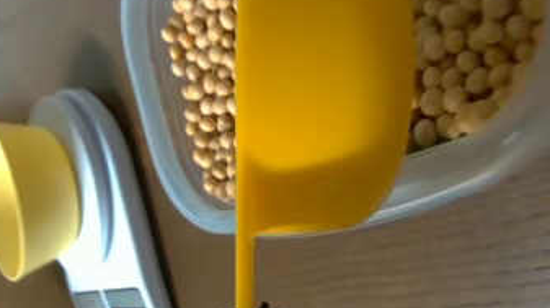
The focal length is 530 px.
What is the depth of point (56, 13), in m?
0.458
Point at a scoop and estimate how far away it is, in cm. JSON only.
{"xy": [327, 48], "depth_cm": 9.2}
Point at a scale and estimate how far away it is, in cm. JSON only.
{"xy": [110, 261], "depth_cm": 38.9}
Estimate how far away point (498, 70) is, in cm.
12.1
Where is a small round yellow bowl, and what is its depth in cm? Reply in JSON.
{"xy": [26, 188], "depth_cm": 34.6}
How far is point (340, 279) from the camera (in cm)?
24.3
